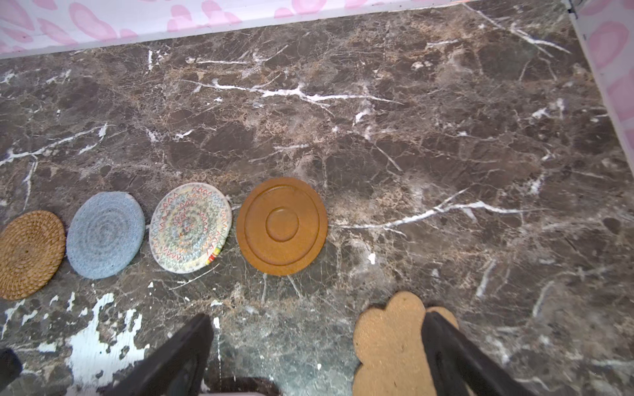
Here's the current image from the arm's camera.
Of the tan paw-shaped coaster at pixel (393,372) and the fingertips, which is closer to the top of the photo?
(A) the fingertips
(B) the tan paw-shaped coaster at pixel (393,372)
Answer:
(A) the fingertips
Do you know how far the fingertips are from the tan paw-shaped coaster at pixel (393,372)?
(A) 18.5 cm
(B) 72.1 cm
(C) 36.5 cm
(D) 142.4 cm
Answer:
(A) 18.5 cm
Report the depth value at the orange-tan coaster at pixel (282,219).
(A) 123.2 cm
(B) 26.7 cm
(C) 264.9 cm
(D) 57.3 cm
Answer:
(B) 26.7 cm
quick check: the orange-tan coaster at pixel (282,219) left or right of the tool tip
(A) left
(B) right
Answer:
(A) left
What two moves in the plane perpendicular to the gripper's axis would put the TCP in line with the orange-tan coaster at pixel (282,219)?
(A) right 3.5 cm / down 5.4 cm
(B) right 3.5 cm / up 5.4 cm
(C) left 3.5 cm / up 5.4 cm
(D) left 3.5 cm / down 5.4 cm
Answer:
(D) left 3.5 cm / down 5.4 cm
